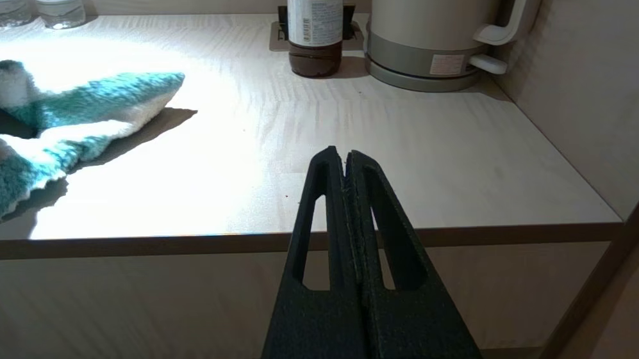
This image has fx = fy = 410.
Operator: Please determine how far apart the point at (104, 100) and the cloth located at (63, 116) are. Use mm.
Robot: It's about 36 mm.
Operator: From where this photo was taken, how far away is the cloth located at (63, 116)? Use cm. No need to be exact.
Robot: It's 35 cm away.
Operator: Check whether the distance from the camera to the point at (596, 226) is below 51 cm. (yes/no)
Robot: Yes.
